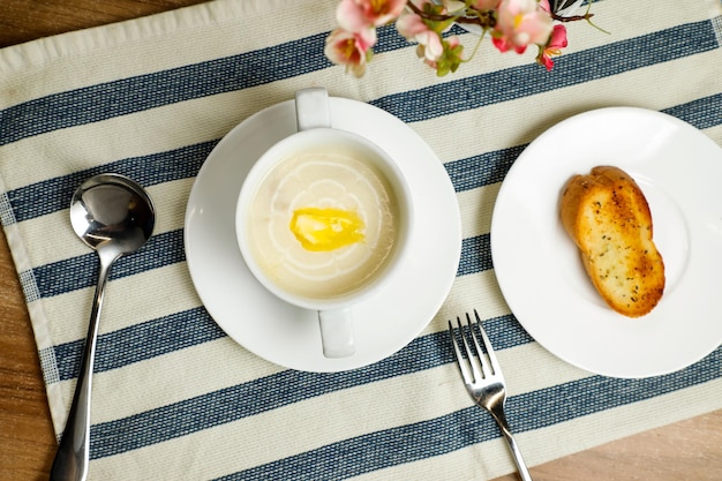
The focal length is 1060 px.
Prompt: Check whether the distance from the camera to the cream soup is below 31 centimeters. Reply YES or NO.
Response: NO

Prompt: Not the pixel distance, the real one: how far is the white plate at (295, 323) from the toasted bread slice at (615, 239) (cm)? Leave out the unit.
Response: 20.5

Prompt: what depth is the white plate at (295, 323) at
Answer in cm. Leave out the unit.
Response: 64.2

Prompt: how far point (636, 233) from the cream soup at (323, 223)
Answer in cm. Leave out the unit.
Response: 20.0

